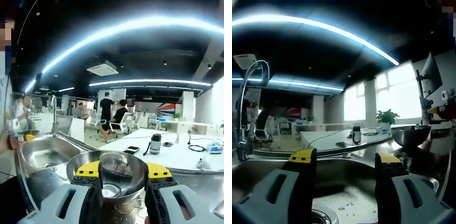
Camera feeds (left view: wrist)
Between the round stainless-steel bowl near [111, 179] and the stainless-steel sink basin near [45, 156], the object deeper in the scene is the stainless-steel sink basin.
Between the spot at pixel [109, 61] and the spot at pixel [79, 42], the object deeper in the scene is the spot at pixel [109, 61].
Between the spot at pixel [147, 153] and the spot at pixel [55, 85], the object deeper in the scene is the spot at pixel [55, 85].
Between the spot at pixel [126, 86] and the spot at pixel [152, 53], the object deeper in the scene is the spot at pixel [126, 86].
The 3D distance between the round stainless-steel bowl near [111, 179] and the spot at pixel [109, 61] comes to 11.4 ft.
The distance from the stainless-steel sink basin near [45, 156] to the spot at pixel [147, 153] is 2.4 ft.
